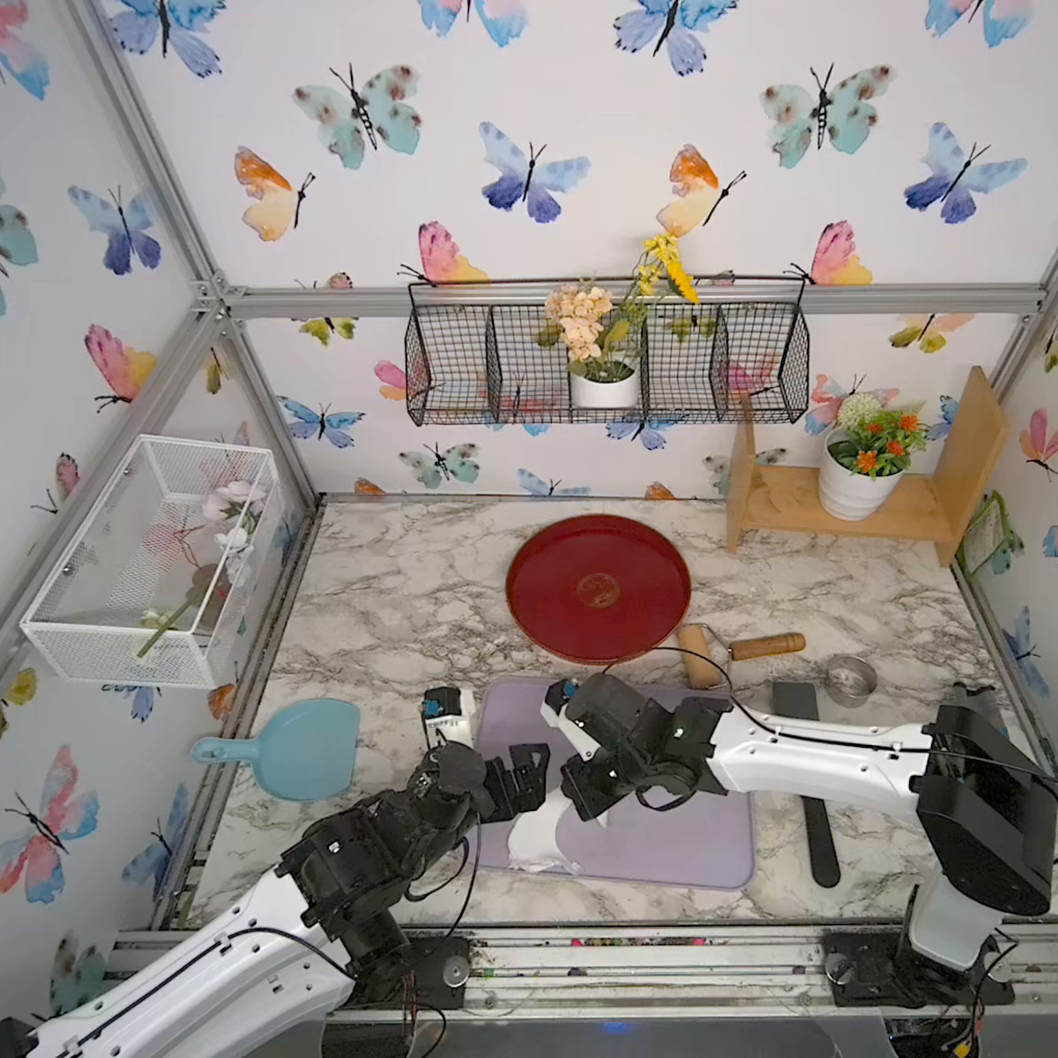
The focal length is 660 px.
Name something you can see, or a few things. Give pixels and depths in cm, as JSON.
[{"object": "white ribbed flower pot", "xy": [845, 495], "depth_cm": 105.0}, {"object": "red round tray", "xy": [595, 588], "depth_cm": 110.2}, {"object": "teal plastic scoop", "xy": [304, 748], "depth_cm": 93.4}, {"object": "orange flower plant", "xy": [879, 441], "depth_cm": 99.6}, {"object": "wooden shelf", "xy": [934, 509], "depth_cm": 112.1}, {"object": "pink artificial flower stem", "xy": [232, 502], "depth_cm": 77.7}]
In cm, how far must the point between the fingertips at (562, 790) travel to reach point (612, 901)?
14.4
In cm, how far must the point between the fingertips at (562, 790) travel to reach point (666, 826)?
15.0
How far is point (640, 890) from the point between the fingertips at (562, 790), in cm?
15.4
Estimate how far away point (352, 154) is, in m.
0.832
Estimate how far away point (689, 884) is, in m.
0.812
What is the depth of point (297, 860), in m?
0.536
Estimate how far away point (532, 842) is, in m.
0.840
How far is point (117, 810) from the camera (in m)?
0.756
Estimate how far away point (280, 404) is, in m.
1.113
